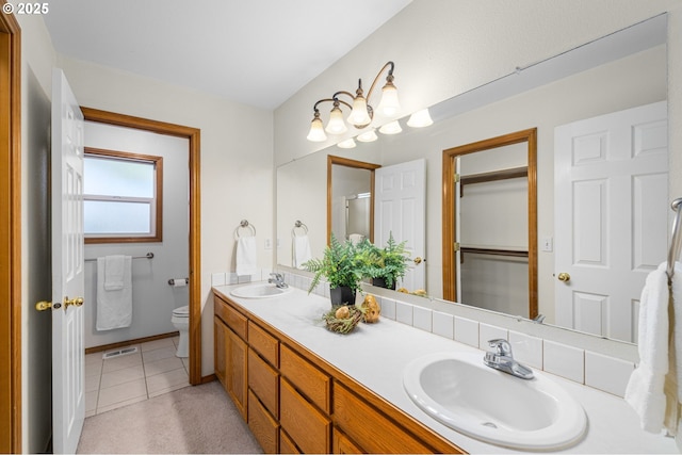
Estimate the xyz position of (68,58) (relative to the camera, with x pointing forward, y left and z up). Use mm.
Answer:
(1947, 1769, 1101)

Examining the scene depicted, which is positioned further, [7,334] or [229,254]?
[229,254]

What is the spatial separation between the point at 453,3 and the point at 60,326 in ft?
7.37

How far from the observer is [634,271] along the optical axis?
2.88 feet

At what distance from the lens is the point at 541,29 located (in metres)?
1.05

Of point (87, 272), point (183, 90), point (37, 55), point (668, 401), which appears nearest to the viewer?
point (668, 401)

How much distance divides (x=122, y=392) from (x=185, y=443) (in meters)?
0.94

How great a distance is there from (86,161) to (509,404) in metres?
3.94

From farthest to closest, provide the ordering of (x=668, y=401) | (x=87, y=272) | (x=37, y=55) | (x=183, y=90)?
1. (x=87, y=272)
2. (x=183, y=90)
3. (x=37, y=55)
4. (x=668, y=401)

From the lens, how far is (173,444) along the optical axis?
5.70 feet

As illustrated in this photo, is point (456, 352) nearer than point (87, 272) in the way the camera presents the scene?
Yes

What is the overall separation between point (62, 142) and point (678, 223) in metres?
2.11

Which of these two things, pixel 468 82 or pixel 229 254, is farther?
pixel 229 254

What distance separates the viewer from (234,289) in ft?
7.77

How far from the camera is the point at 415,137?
1.53 meters

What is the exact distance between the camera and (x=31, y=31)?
4.45ft

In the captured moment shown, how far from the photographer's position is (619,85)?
908 mm

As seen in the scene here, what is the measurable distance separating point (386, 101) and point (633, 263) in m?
1.13

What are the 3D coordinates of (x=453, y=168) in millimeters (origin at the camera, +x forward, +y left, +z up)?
(1376, -516, 269)

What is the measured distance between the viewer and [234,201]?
259 cm

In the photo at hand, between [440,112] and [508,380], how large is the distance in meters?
1.12

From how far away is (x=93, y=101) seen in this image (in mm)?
2035

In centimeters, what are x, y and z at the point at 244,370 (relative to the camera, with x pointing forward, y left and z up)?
(180, 58, -86)
